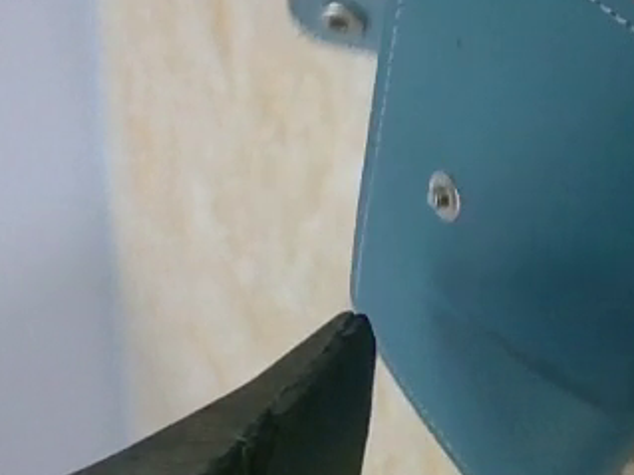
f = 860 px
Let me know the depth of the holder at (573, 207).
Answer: 122 mm.
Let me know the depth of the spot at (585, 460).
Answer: 139 mm.
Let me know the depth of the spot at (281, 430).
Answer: 98 mm.
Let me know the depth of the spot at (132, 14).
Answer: 514 mm.
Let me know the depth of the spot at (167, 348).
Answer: 596 mm.
